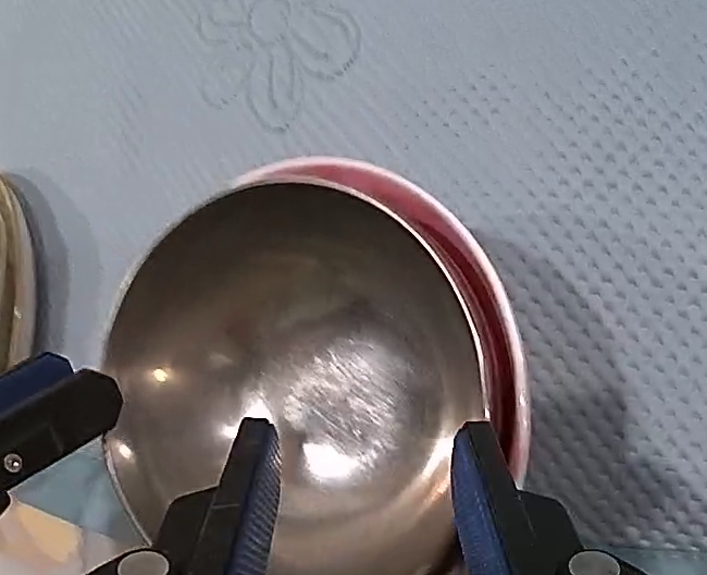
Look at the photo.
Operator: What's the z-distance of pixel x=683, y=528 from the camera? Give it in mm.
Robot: 176 mm.
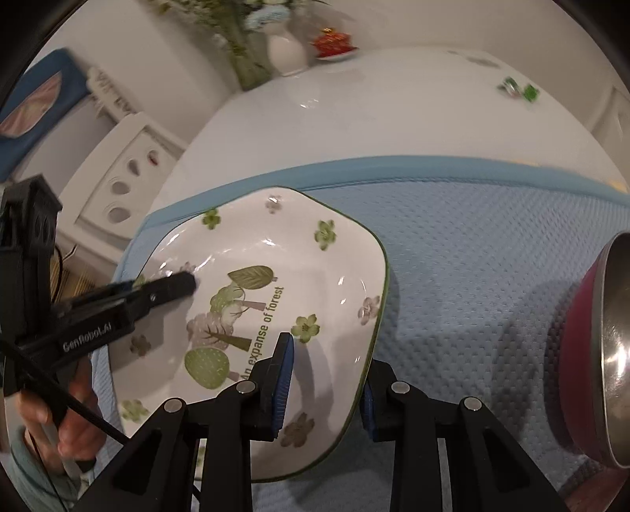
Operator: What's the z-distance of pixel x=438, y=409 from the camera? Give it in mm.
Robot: 67 mm.
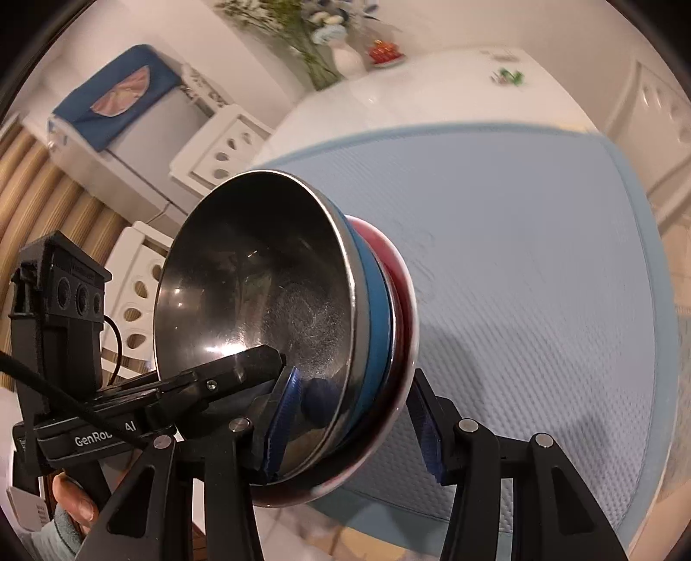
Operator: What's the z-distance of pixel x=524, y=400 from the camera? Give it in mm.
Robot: 152 mm.
